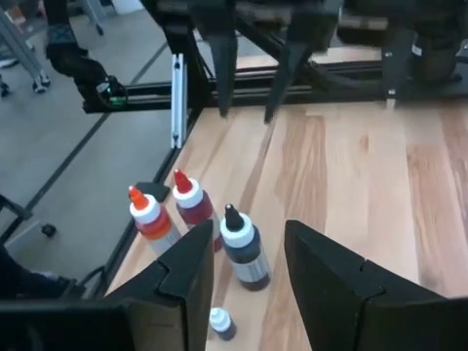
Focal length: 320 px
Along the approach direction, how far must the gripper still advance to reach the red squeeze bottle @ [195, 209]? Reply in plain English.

Projected onto the approach axis, the distance from the fingertips to the red squeeze bottle @ [195, 209] comes to 188 millimeters.

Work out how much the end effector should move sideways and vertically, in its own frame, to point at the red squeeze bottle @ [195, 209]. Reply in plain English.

The in-plane displacement from the gripper axis to the red squeeze bottle @ [195, 209] amounts to 34 millimeters left and 84 millimeters down.

